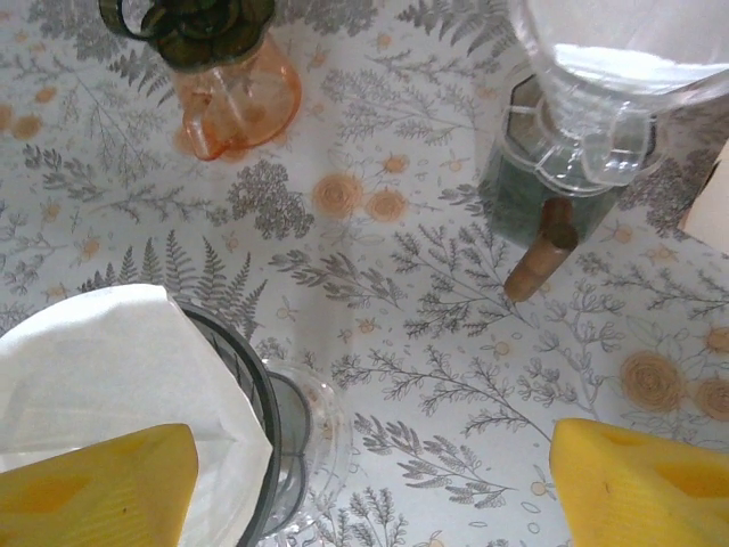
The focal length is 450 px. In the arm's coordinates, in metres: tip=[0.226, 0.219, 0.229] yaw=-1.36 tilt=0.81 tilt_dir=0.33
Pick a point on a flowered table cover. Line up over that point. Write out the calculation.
Flowered table cover: pixel (340, 242)
Where the gripper would land: (411, 442)
Offset right in the image ~ -0.048 m
Offset up in the image ~ 0.147 m
Image right, in the arm's axes = (cos(yaw), sin(yaw)) = (cos(-1.36), sin(-1.36)) = (0.209, -0.978)
Image up, in the arm's axes = (-sin(yaw), cos(yaw)) = (0.978, 0.209)
Move = offset right * image right + offset up * image up = -0.048 * (0.209, -0.978) + 0.147 * (0.978, 0.209) = (0.134, 0.078) m
Goal = tip + move = (0.226, 0.219) + (0.134, 0.078) = (0.360, 0.297) m
Distance to move = sqrt(0.134**2 + 0.078**2) = 0.155 m
Lined up before moving (within 0.02 m)? 0.155 >= 0.02, so no
